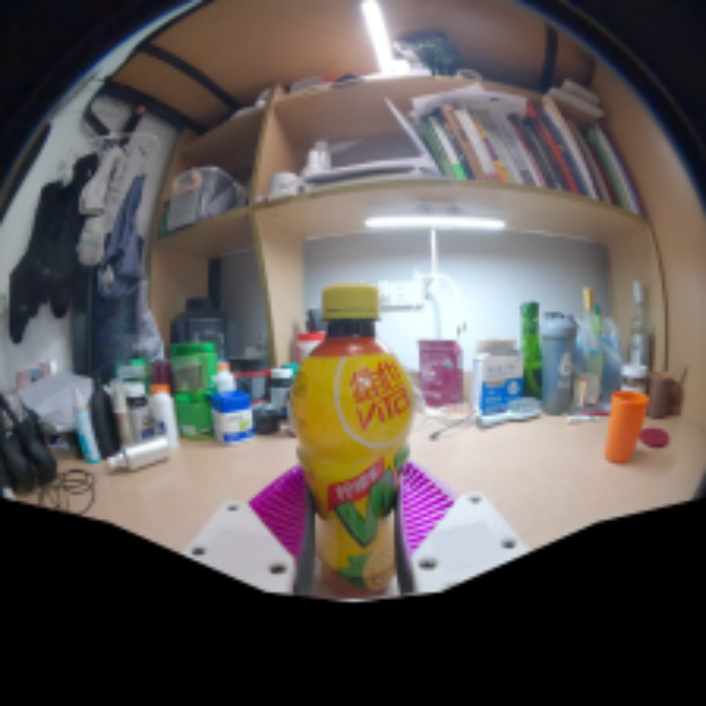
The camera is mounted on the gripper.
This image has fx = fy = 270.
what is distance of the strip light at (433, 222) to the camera Around 0.51 meters.
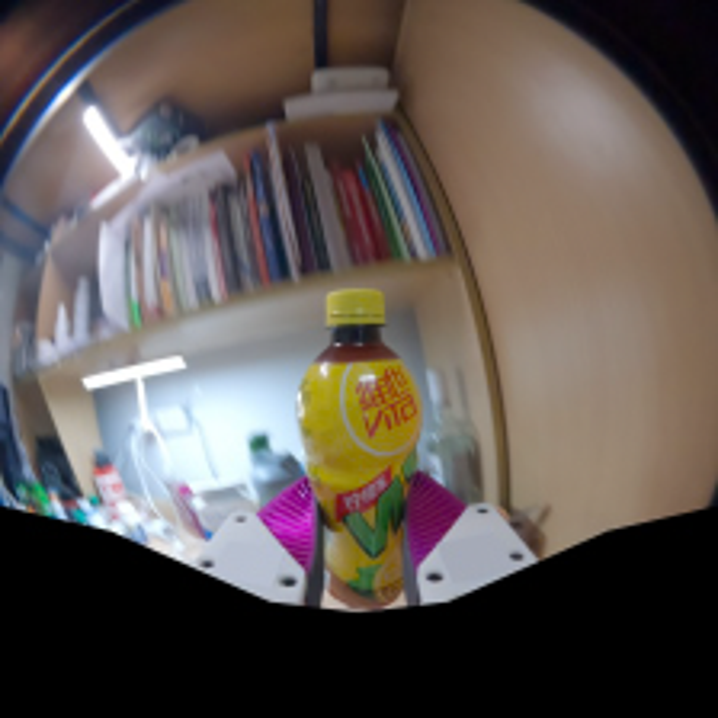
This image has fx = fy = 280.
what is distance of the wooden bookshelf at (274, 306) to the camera Around 0.40 meters.
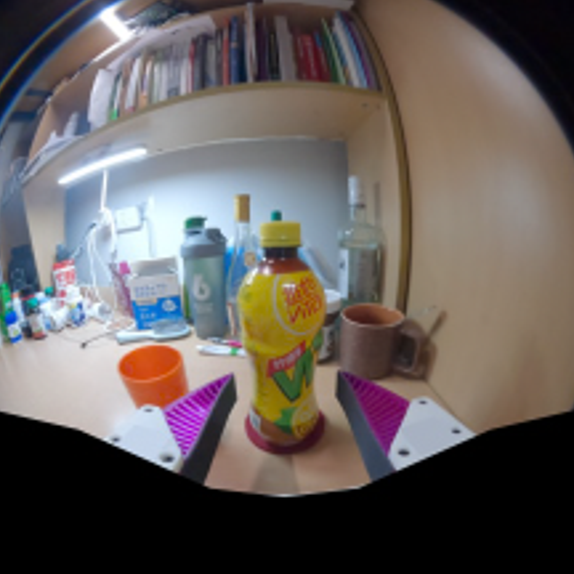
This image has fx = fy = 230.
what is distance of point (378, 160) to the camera Around 0.37 meters.
